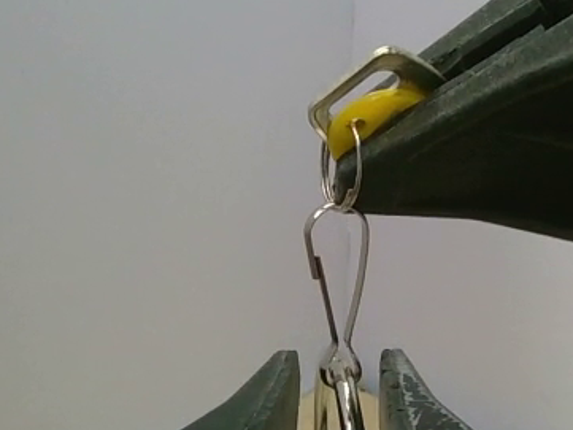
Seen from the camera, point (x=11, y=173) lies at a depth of 63 cm.
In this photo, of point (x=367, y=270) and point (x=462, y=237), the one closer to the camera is point (x=462, y=237).
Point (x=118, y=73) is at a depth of 69 cm.
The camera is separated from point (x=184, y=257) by 77 cm.
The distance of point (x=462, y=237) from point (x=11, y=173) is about 52 cm.
